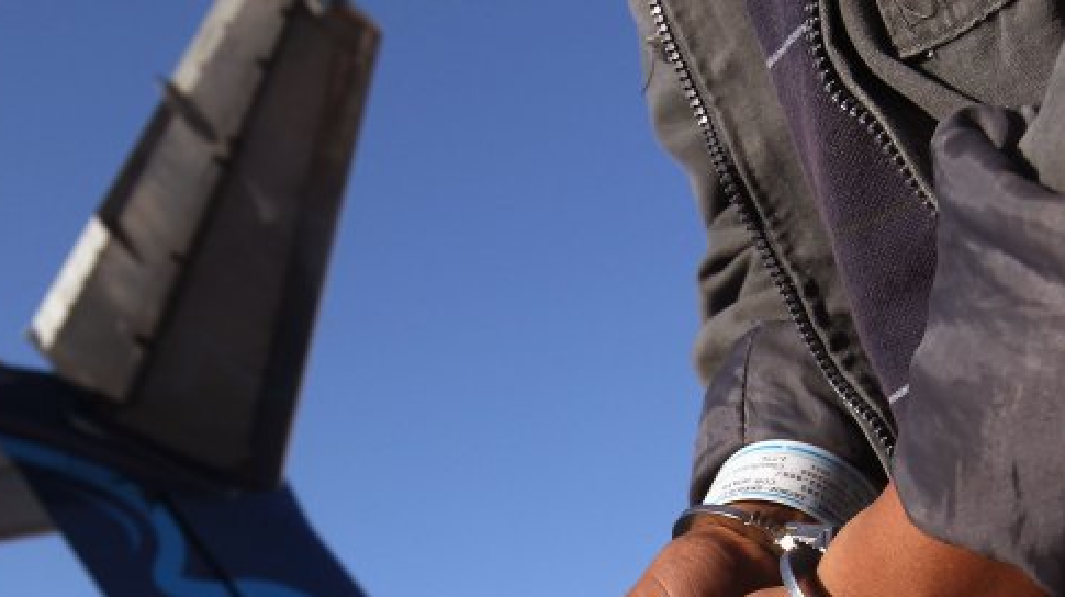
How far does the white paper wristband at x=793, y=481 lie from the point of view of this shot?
The depth is 47.7 inches.
